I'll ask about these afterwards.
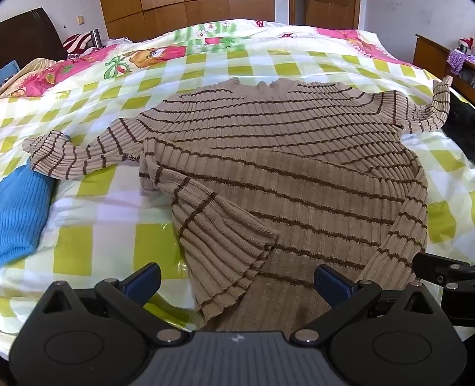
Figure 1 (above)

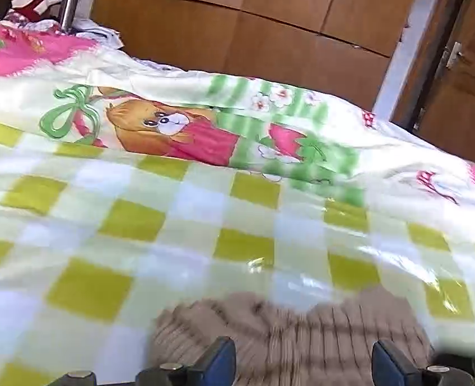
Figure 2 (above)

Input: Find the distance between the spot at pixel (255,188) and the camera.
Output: About 48.2 cm.
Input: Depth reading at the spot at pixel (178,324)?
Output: About 26.1 cm.
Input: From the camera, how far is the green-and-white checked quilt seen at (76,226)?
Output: About 35.6 cm.
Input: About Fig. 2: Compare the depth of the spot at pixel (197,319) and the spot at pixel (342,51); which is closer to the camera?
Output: The spot at pixel (197,319).
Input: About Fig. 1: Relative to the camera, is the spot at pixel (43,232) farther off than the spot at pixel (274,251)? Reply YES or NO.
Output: YES.
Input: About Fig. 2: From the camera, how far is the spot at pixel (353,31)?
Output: About 199.2 cm.
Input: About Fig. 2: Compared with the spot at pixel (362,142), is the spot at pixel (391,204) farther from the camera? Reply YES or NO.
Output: NO.
